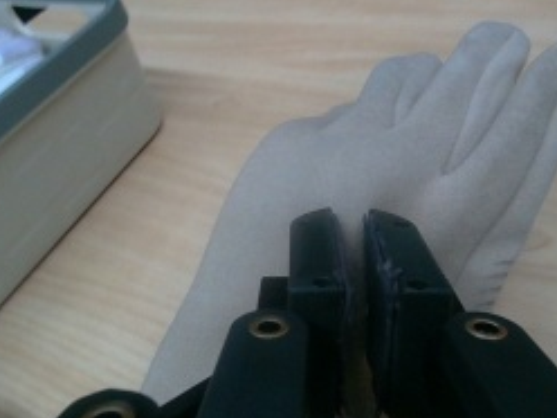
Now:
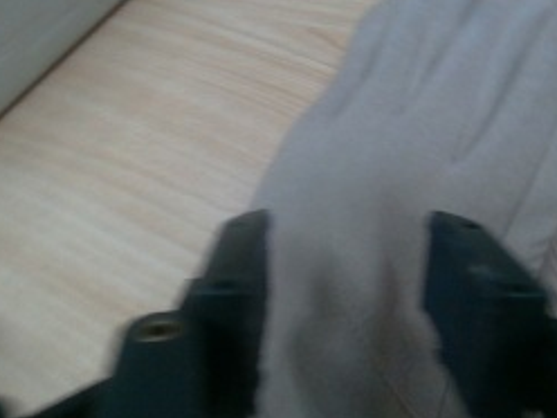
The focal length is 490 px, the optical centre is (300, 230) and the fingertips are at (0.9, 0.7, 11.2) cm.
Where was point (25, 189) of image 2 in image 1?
[69, 323]
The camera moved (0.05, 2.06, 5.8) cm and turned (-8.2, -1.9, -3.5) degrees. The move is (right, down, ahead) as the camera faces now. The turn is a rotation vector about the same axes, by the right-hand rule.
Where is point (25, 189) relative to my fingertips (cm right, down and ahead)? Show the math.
Same point in image 1: (69, 323)
Lens distortion: small
Corrected for the turn = (69, 323) rotated by (8.2, 1.9, 3.5) degrees = (89, 238)
Parallax in x = 89 - 25 = 64 px
Pixels from centre = 89 - 300 = -211 px
Depth = (focal length · move right - pixels from centre · move ahead) / parallax = (490 · 0.05 - (-211) · 5.8) / 64 = (24.5 - (-1223.8)) / 64 = 1248.3 / 64 = 19.5 cm
Right of the camera = (x - centre x) · depth / focal length = (25 - 300) · 19.5 / 490 = -10.9 cm
Down from the camera = (y - centre y) · depth / focal length = (189 - 230) · 19.5 / 490 = -1.6 cm
From the fingertips = (right, down, depth) - fingertips = (-10.9, -1.6, 19.5) - (0.9, 0.7, 11.2) = (-11.8, -2.3, 8.3) cm
Between the fingers? no
